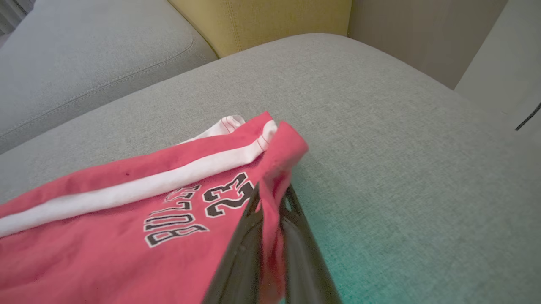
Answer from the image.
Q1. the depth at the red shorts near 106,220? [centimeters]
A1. Looks like 13.6 cm.

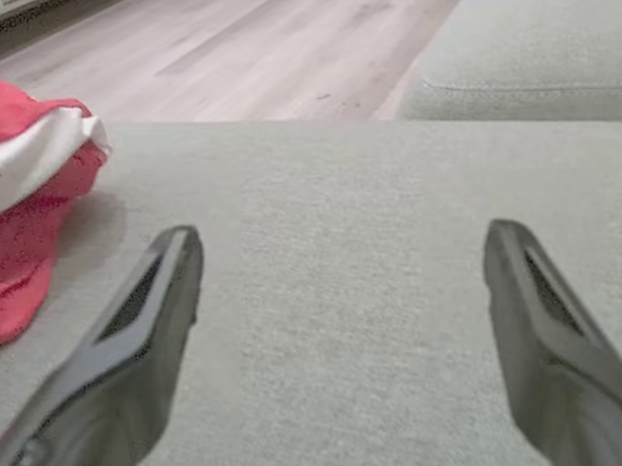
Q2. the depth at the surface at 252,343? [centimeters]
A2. Looks like 26.2 cm.

